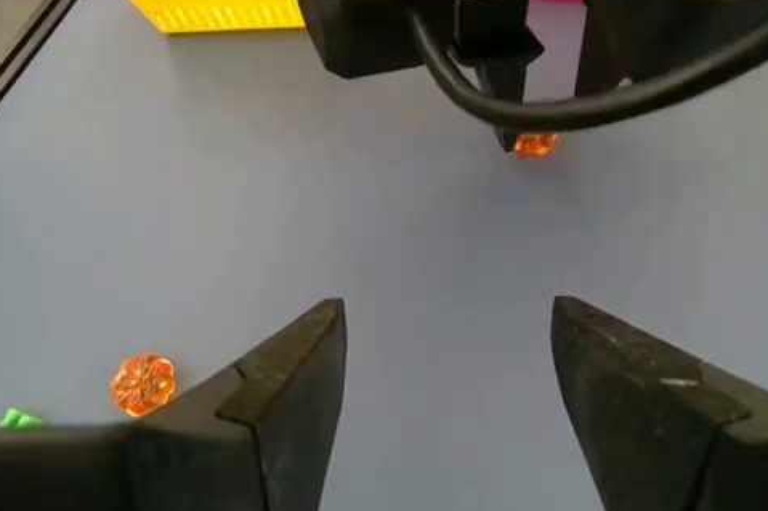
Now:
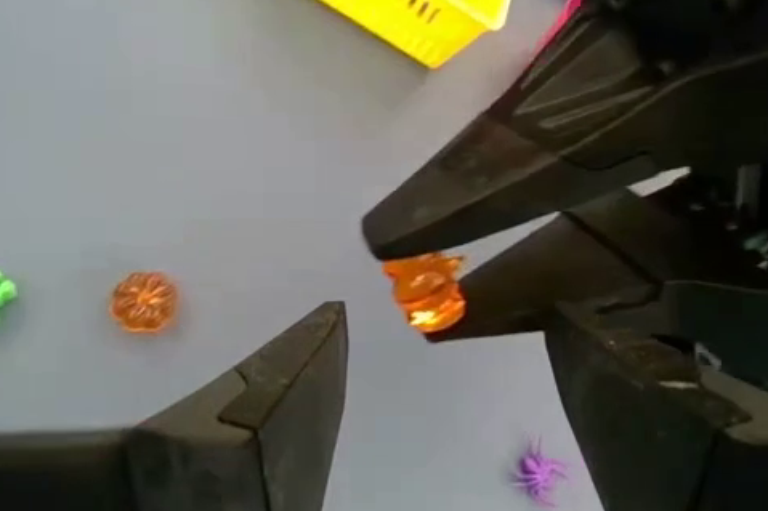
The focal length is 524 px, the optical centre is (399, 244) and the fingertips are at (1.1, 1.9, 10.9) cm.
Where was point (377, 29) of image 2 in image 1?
[288, 22]
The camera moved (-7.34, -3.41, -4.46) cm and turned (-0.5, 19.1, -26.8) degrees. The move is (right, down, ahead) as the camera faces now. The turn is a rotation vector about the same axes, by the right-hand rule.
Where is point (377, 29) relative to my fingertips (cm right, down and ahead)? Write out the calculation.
Match in image 1: (288, 22)
Lens distortion: small
Corrected for the turn = (288, 22) rotated by (0.5, -19.1, 26.8) degrees = (224, -77)
Disparity in x = 224 - 377 = -153 px
Pixels from centre = 224 - 399 = -175 px
Depth = (focal length * move right - pixels from centre * move ahead) / disparity = (524 * (-7.34) - (-175) * (-4.46)) / (-153) = (-3846.16 - 780.5) / (-153) = -4626.66 / (-153) = 30.2 cm
Right of the camera = (x - centre x) * depth / focal length = (377 - 399) * 30.2 / 524 = -1.3 cm
Down from the camera = (y - centre y) * depth / focal length = (29 - 244) * 30.2 / 524 = -12.4 cm
From the fingertips = (right, down, depth) - fingertips = (-1.3, -12.4, 30.2) - (1.1, 1.9, 10.9) = (-2.4, -14.3, 19.3) cm
Would closing now pinch that exact spot? no
